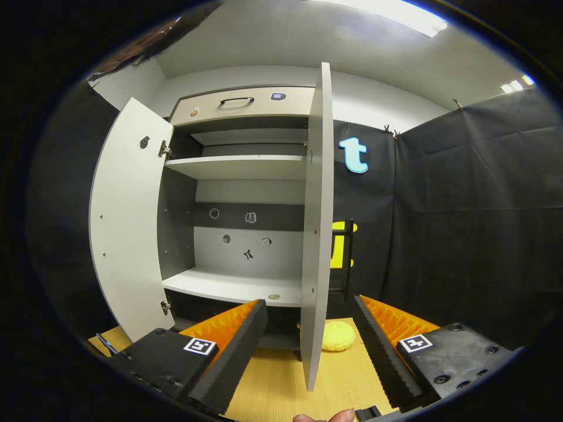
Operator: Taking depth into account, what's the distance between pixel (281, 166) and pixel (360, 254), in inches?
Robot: 33.2 inches
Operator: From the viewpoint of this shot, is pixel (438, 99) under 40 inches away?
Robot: no
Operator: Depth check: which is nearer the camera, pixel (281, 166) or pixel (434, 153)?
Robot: pixel (281, 166)
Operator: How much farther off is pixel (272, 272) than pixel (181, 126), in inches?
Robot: 9.7 inches
